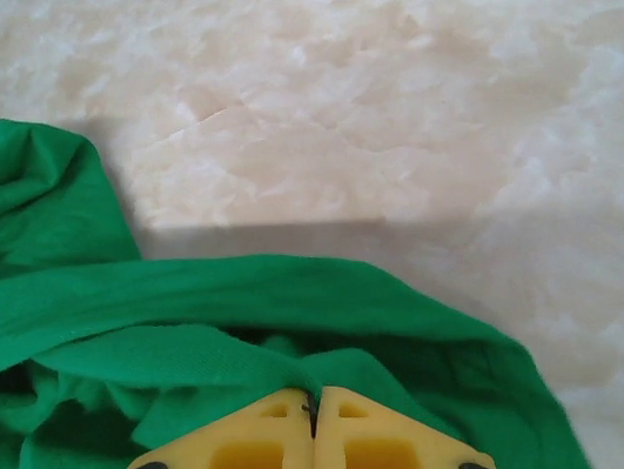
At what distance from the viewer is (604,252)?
0.685 ft

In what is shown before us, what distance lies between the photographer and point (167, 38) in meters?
0.353

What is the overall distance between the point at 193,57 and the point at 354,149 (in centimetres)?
15.3

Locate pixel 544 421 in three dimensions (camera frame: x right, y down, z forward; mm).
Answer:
(88, 70, 172)

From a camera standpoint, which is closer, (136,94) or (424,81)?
(424,81)

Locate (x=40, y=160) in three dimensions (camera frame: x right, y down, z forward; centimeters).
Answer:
(-17.0, -4.6, 28.8)

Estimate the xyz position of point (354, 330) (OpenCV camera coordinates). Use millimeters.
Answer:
(17, 38, 184)

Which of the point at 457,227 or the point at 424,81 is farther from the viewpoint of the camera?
the point at 424,81

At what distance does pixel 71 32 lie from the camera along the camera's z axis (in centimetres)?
38.7

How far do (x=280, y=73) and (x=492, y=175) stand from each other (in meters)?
0.154

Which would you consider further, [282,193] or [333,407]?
[282,193]

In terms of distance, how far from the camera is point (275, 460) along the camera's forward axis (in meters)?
0.071

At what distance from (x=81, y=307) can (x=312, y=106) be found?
0.567 ft

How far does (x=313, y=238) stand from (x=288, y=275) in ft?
0.144

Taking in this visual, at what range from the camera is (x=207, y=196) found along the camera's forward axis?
276mm

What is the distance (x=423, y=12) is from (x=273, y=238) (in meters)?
0.182

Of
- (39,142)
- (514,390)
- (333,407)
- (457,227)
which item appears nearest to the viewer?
(333,407)

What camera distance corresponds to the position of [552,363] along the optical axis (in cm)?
19.3

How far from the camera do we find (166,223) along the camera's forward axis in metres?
0.275

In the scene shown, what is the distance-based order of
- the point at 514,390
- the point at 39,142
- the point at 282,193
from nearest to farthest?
1. the point at 514,390
2. the point at 282,193
3. the point at 39,142

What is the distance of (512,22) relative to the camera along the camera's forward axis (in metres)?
0.280

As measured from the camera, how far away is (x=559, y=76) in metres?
0.256

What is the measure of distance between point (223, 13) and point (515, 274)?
0.924ft
